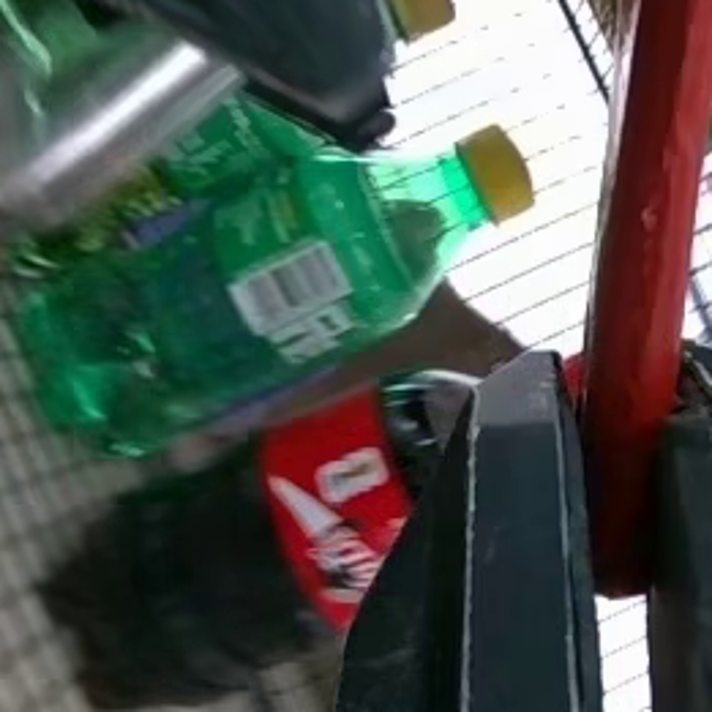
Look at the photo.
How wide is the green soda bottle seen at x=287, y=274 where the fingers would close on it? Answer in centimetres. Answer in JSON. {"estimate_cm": 5.4}
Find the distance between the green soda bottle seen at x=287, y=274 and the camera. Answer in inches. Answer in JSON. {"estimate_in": 11.8}
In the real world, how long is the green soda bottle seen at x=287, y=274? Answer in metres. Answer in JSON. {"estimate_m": 0.156}
